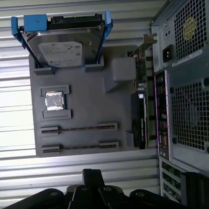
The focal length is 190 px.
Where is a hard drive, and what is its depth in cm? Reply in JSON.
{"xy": [61, 48], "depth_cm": 26.7}
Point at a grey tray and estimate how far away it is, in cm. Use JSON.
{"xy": [83, 95], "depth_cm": 36.8}
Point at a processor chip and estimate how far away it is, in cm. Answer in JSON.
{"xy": [53, 101], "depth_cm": 35.6}
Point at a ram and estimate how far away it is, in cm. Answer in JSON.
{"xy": [79, 147], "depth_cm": 37.0}
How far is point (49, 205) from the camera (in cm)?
9.9
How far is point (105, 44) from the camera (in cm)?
37.5
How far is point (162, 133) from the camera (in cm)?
34.3
